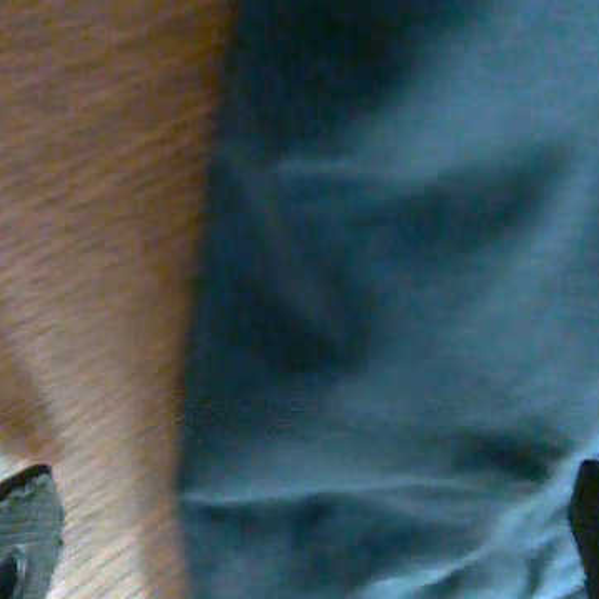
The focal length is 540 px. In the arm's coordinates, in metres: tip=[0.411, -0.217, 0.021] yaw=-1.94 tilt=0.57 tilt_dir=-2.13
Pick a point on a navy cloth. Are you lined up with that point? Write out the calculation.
Navy cloth: at (523, 175)
Going straight down, the gripper lands at: (249, 402)
Error right in the image ≈ 0.066 m
Error up in the image ≈ 0.040 m
Image right, in the arm's axes = (cos(yaw), sin(yaw)) = (cos(-1.94), sin(-1.94)) = (-0.361, -0.933)
Image up, in the arm's axes = (-sin(yaw), cos(yaw)) = (0.933, -0.361)
Move = error right * image right + error up * image up = 0.066 * (-0.361, -0.933) + 0.040 * (0.933, -0.361) = (0.013, -0.076) m
Goal = tip + move = (0.411, -0.217) + (0.013, -0.076) = (0.424, -0.293) m
Distance to move = sqrt(0.013^2 + (-0.076)^2) = 0.077 m
Lined up (within 0.02 m)? 0.077 >= 0.02, so no
